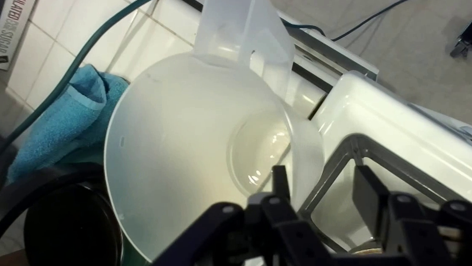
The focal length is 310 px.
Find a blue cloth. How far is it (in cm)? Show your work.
Location: (69, 127)
Opposite edges: (43, 112), (85, 146)
Span in the image = √((85 − 43)² + (146 − 112)²) = 54 px
Physical span ≈ 6.5 cm
Distance = focal length × physical span ÷ span in the image = 310 × 6.5 ÷ 54 = 37.3 cm
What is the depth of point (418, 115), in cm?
32.6
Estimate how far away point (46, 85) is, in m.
0.490
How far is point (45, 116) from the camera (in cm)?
38.7
